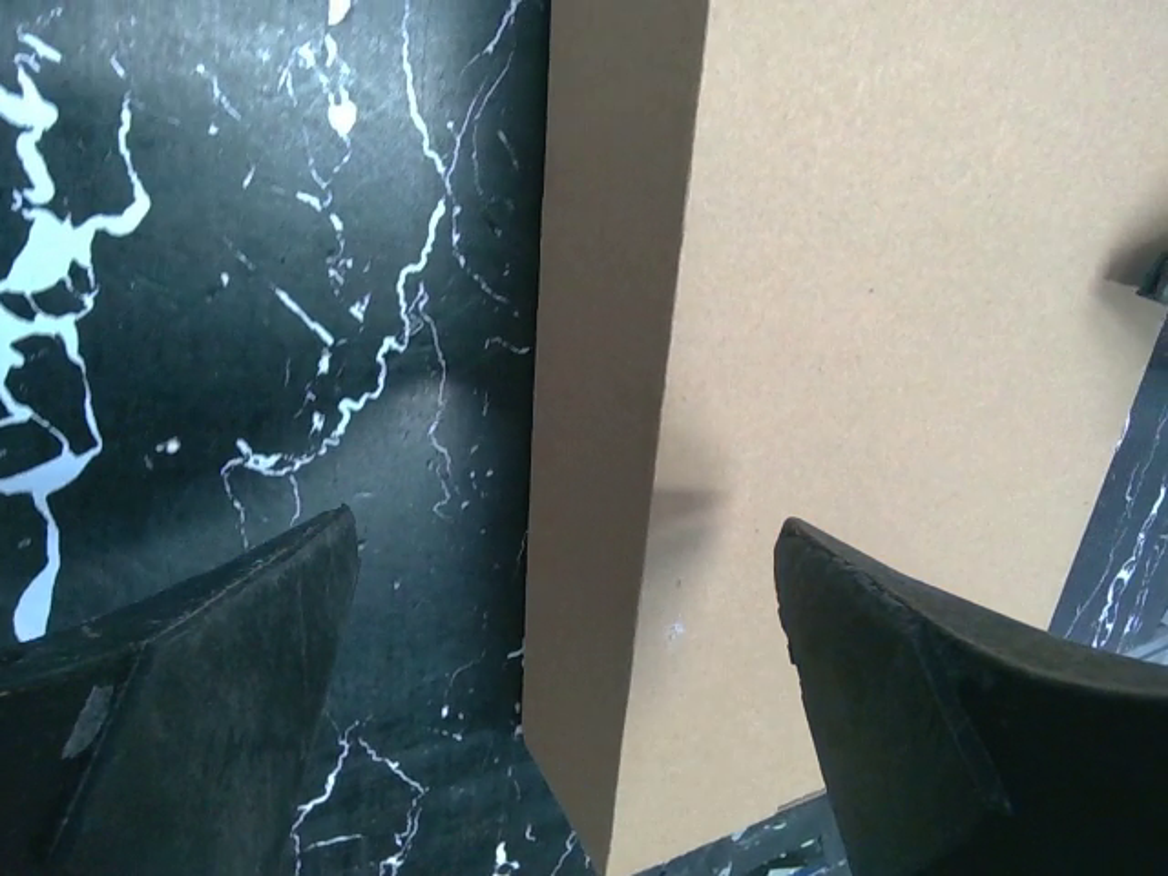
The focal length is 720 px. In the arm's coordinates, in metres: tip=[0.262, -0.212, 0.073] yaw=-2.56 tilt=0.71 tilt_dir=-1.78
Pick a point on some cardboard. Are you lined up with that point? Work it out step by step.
Cardboard: at (842, 223)
Spot straight below the gripper: (456, 443)
Offset right in the image ≈ 0.064 m
Offset up in the image ≈ 0.059 m
Image right, in the arm's axes = (cos(yaw), sin(yaw)) = (cos(-2.56), sin(-2.56)) = (-0.836, -0.549)
Image up, in the arm's axes = (-sin(yaw), cos(yaw)) = (0.549, -0.836)
Move = offset right * image right + offset up * image up = 0.064 * (-0.836, -0.549) + 0.059 * (0.549, -0.836) = (-0.021, -0.084) m
Goal = tip + move = (0.262, -0.212) + (-0.021, -0.084) = (0.241, -0.296) m
Distance to move = sqrt((-0.021)^2 + (-0.084)^2) = 0.087 m
Lined up (within 0.02 m)? 0.087 >= 0.02, so no
